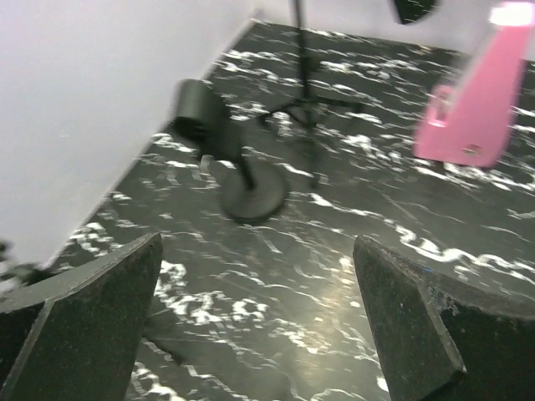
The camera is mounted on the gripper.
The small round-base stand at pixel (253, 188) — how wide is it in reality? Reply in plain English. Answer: It measures about 10.2 centimetres.
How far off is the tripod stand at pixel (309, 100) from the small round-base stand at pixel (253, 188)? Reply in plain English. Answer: Just about 15.3 centimetres.
